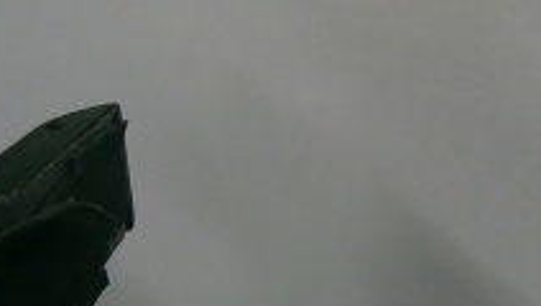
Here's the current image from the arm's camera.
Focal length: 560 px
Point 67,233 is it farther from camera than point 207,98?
no
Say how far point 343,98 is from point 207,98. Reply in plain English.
That's roughly 4.3 cm.
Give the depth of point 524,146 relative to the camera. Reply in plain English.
The camera is 15.9 cm from point 524,146.
